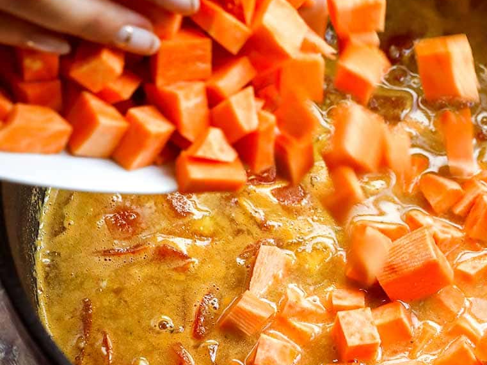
<question>What's the minimum gripper opening that fits around the sweet potato cube at <415, 268>, in cm?</question>
<answer>2.0</answer>
<question>Guess how far the sweet potato cube at <415, 268> is from the lens. (in cm)</question>
<answer>51.6</answer>
